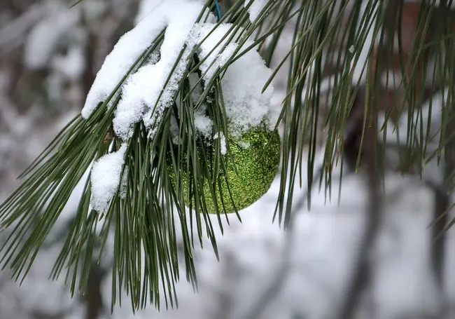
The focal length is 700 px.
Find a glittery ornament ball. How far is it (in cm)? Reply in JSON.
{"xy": [248, 170], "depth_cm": 48.8}
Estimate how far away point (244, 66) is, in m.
0.458
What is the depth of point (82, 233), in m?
0.444
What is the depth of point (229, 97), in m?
0.459
